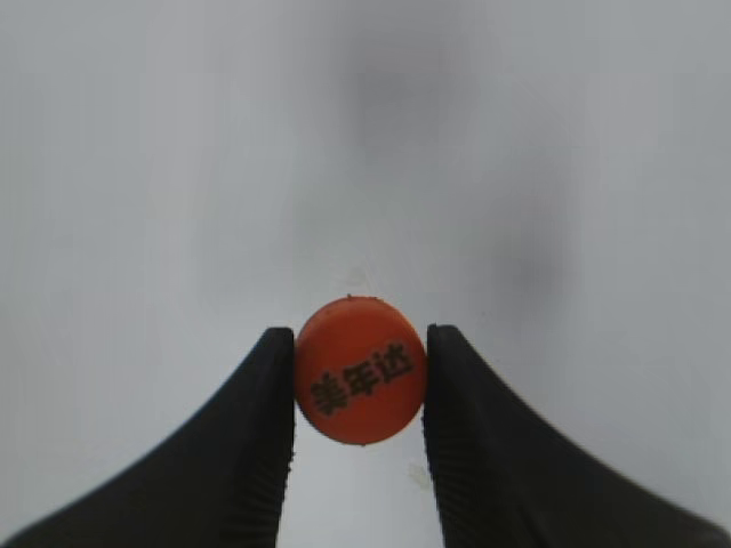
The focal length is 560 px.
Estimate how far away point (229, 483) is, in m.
0.067
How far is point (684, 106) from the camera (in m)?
0.211
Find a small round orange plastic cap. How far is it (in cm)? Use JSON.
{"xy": [359, 354], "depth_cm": 11.2}
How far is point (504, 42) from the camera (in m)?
0.211
